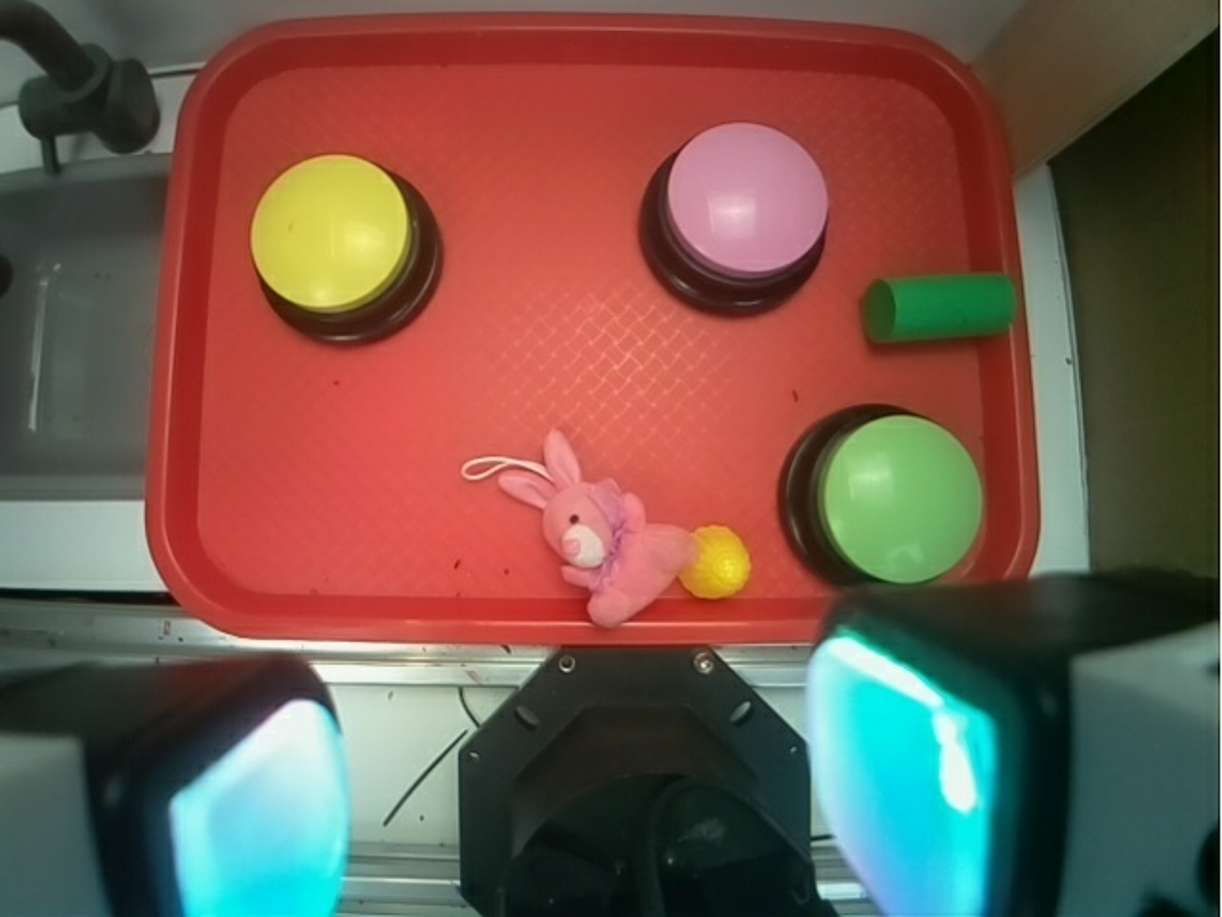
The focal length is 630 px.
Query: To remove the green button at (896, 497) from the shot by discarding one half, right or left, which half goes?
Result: right
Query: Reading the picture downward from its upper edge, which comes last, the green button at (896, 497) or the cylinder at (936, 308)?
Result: the green button
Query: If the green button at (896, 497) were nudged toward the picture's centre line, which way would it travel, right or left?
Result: left
